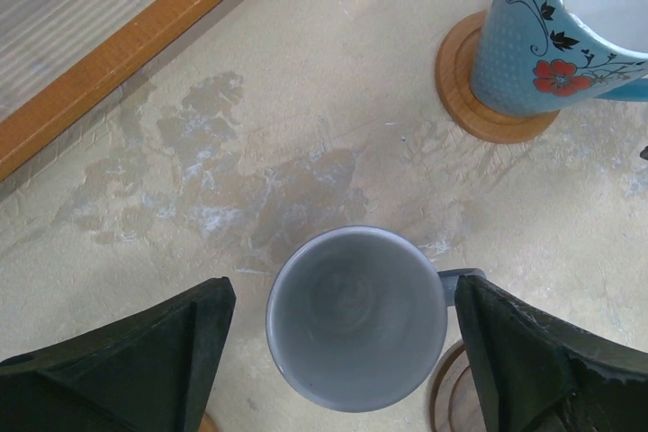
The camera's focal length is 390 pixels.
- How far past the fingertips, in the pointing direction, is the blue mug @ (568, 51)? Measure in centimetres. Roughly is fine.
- 7 cm
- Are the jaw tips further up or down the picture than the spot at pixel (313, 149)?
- down
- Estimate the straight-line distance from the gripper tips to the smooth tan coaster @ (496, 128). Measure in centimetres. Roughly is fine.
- 16 cm
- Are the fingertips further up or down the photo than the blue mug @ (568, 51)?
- down
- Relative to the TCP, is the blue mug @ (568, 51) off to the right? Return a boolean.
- true
